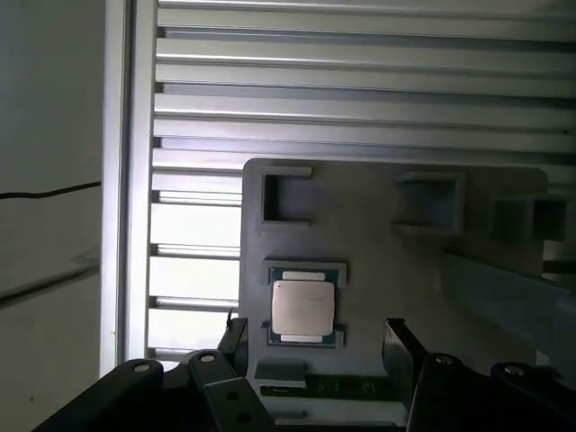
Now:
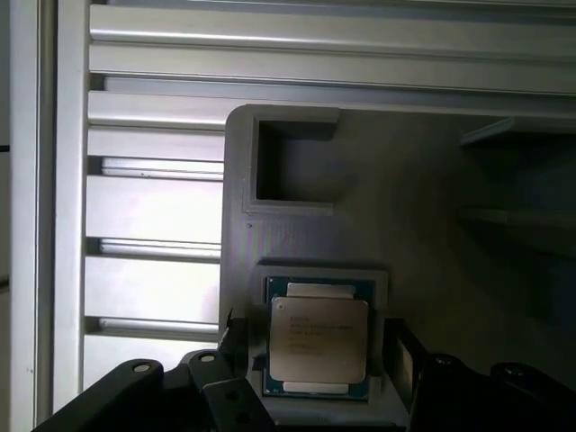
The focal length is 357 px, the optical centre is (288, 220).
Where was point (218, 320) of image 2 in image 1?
[238, 298]
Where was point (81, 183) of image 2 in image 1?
[147, 207]
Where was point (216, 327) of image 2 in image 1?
[237, 303]
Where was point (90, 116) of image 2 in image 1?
[153, 164]
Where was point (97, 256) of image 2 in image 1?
[156, 256]
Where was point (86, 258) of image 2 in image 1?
[150, 257]
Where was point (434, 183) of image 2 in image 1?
[377, 207]
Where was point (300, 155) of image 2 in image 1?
[291, 189]
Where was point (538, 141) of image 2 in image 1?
[435, 183]
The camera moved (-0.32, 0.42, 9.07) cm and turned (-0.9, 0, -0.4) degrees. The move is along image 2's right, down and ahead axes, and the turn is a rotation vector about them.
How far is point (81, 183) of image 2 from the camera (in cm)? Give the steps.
Same point in image 1: (147, 207)
Lens distortion: small
With the camera's turn undone = (147, 207) rotated by (0.9, 0, 0.4) degrees = (147, 200)
Parallax in x = 147 - 81 = 66 px
Pixels from centre = 147 - 288 = -141 px
Depth = (focal length · move right - pixels from centre · move ahead) / parallax = (357 · (-0.32) - (-141) · 9.07) / 66 = (-114.24 - (-1278.87)) / 66 = 1164.63 / 66 = 17.6 cm
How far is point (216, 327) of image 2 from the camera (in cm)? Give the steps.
Same point in image 1: (237, 303)
Lens distortion: small
With the camera's turn undone = (237, 303) rotated by (0.9, 0, 0.4) degrees = (237, 297)
Parallax in y = 297 - 327 = -30 px
Pixels from centre = 297 - 220 = 77 px
Depth = (focal length · move down - pixels from centre · move ahead) / parallax = (357 · 0.42 - 77 · 9.07) / (-30) = (149.94 - 698.39) / (-30) = -548.45 / (-30) = 18.3 cm
